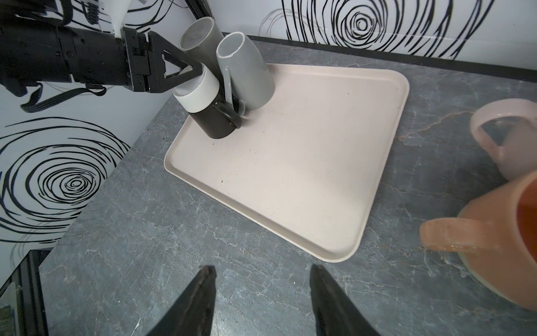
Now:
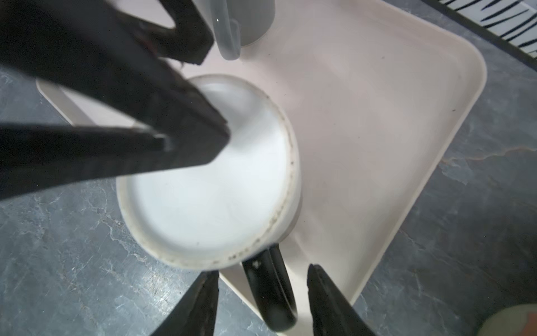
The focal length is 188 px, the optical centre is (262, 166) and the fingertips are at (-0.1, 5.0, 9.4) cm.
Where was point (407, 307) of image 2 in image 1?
[404, 230]
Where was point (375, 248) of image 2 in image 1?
[369, 197]
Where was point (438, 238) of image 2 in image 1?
[413, 182]
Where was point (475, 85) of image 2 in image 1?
[405, 91]
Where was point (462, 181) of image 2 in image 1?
[418, 145]
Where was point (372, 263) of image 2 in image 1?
[369, 205]
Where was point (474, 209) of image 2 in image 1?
[431, 158]
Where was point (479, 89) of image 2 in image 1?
[406, 92]
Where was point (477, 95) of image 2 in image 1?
[406, 95]
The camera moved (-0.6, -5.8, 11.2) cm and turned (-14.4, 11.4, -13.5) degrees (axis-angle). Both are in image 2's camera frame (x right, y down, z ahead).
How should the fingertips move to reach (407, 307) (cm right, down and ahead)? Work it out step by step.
In image 1: (404, 230)
Lens distortion: small
Without the rotation = (404, 230) rotated by (14.4, -11.4, 13.5) degrees = (336, 199)
Parallax in y = 199 - 307 = -108 px
Pixels from centre = 199 - 166 = 33 px
Depth = (focal length × move down - pixels from centre × move ahead) / parallax = (188 × (-5.8) - 33 × 11.2) / (-108) = (-1090.4 - 369.6) / (-108) = -1460 / (-108) = 13.5 cm
Right of the camera ≈ 10.4 cm
Down from the camera ≈ 9.5 cm
From the fingertips = (right, down, depth) - fingertips = (10.4, 9.5, 13.5) - (-0.1, 5.0, 9.4) = (10.5, 4.5, 4.1) cm
Would closing now pinch that exact spot? no
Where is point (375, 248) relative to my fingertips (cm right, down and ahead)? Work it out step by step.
In image 1: (369, 197)
Lens distortion: small
Without the rotation = (369, 197) rotated by (14.4, -11.4, 13.5) degrees = (319, 167)
Parallax in y = 167 - 248 = -81 px
Pixels from centre = 167 - 166 = 1 px
Depth = (focal length × move down - pixels from centre × move ahead) / parallax = (188 × (-5.8) - 1 × 11.2) / (-81) = (-1090.4 - 11.2) / (-81) = -1101.6 / (-81) = 13.6 cm
Right of the camera ≈ 8.2 cm
Down from the camera ≈ 5.5 cm
From the fingertips = (right, down, depth) - fingertips = (8.2, 5.5, 13.6) - (-0.1, 5.0, 9.4) = (8.3, 0.5, 4.2) cm
Would closing now pinch that exact spot? no
